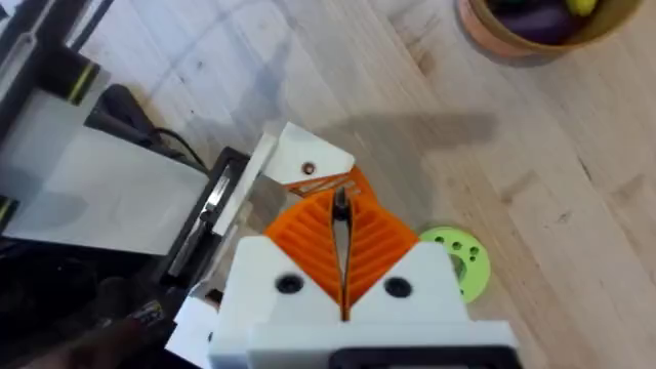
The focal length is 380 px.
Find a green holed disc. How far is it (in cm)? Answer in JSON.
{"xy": [467, 252], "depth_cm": 40.5}
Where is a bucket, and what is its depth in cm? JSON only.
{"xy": [493, 36], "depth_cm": 32.4}
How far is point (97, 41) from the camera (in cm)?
43.4
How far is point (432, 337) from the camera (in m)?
0.114
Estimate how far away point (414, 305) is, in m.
0.132
